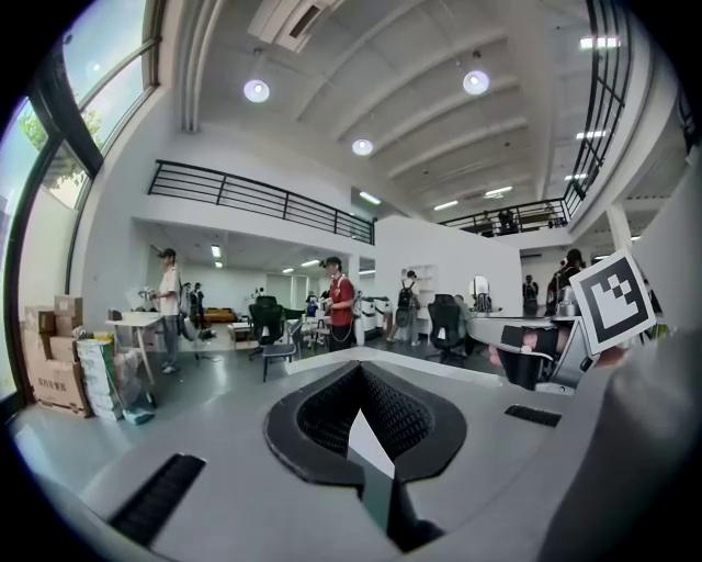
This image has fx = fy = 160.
Between pixel [246, 240] and pixel [234, 319], the one closer to the camera is pixel [246, 240].
From where the picture was taken, pixel [476, 380] is about 0.59 m away.
From the look of it, pixel [236, 213] is 2.72 m from the camera.
From the look of it, pixel [308, 180] is 3.97 m from the camera.
